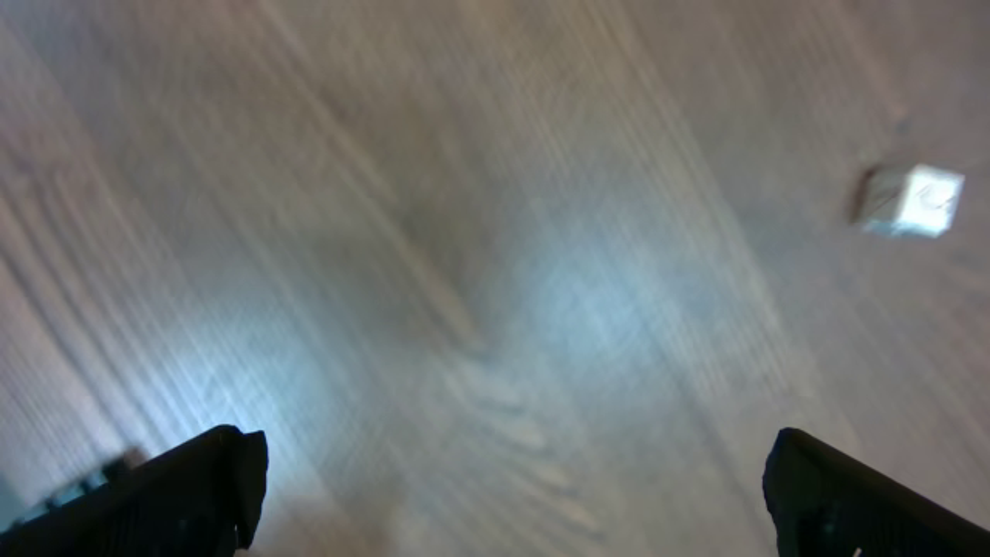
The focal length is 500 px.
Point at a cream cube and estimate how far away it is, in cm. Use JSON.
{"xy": [913, 198], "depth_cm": 26.9}
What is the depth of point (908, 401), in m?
0.313
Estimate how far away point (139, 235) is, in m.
0.268
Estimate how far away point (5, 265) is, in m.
0.264
